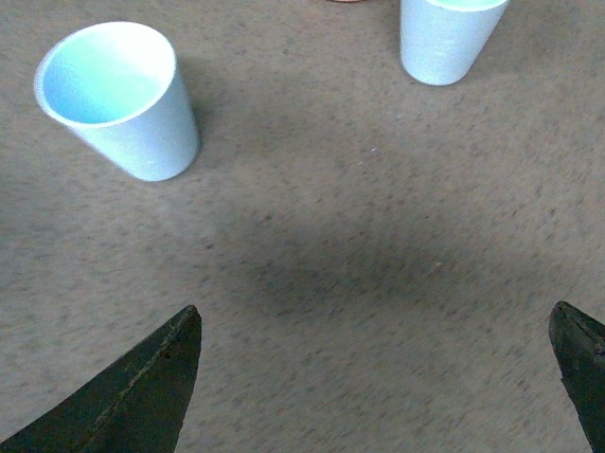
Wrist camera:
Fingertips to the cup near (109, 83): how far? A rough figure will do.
about 10 inches
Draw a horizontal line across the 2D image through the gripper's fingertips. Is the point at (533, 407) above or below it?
below
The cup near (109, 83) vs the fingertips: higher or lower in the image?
higher
